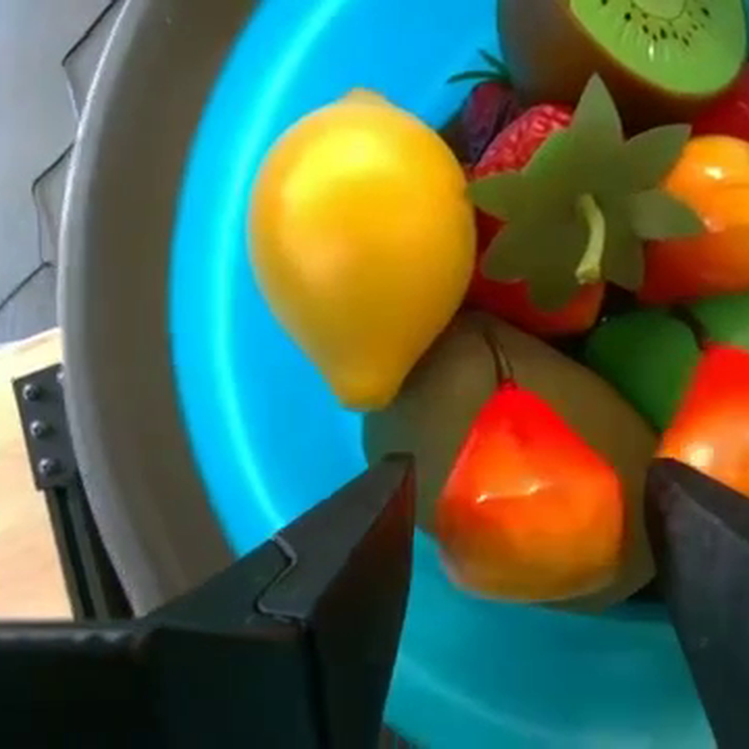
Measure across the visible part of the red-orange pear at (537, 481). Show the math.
Physical span ≈ 2.7 cm
Endpoints: (458, 458), (623, 508)
Span in the image = √((623 − 458)² + (508 − 458)²) = 172 px
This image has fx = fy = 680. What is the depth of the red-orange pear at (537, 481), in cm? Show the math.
Depth = focal length × physical span ÷ span in the image = 680 × 2.7 ÷ 172 = 10.7 cm
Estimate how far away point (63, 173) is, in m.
1.324
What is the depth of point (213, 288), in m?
0.127
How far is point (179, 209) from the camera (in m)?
0.121
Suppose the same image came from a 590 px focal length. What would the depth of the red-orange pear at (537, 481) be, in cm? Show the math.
Depth = focal length × physical span ÷ span in the image = 590 × 2.7 ÷ 172 = 9.3 cm
